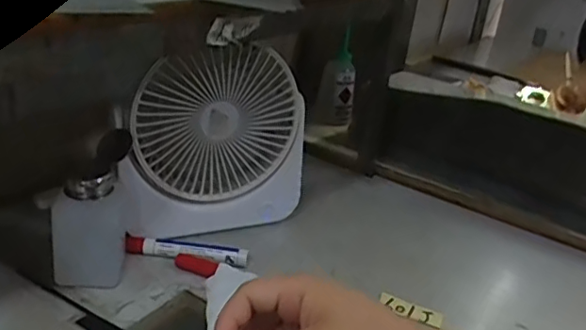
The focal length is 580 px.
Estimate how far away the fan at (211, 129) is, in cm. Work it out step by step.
Edges: (211, 48), (211, 231)
Real span ~ 17.8 cm
Span in pixels = 231 - 48 = 183 px
Depth = focal length * real span / span in pixels = 580 * 17.8 / 183 = 56.4 cm
